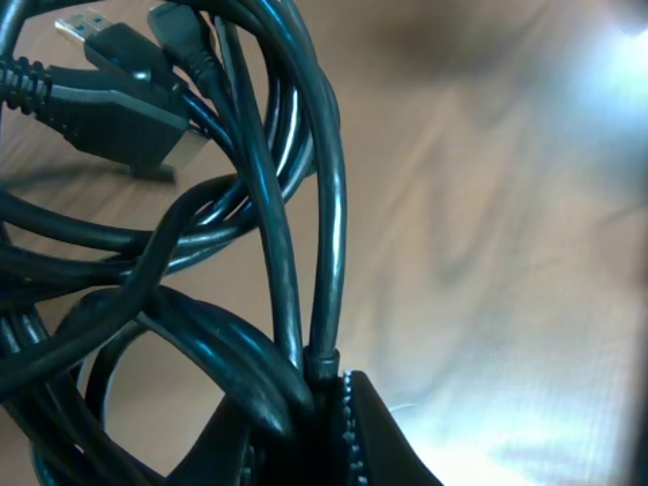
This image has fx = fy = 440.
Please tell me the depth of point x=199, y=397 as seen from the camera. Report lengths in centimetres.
It's roughly 26.8 centimetres from the lens.
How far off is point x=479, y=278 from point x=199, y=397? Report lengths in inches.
Around 8.4 inches, point to point.
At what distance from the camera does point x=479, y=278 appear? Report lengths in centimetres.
33.0 centimetres from the camera.
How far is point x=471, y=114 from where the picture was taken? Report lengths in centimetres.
Roughly 38.0 centimetres from the viewpoint.
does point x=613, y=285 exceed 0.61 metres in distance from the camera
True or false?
false
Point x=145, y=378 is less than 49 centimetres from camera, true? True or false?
true
